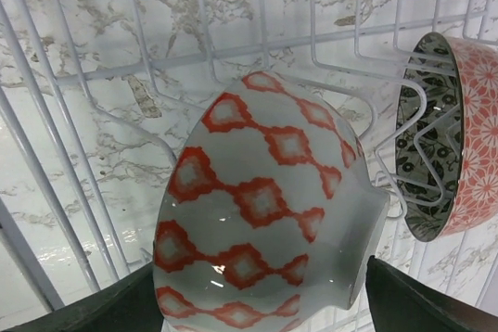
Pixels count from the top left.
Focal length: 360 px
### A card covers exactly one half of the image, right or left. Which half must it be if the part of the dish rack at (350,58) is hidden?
right

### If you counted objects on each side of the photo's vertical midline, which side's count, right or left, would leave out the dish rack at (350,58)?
left

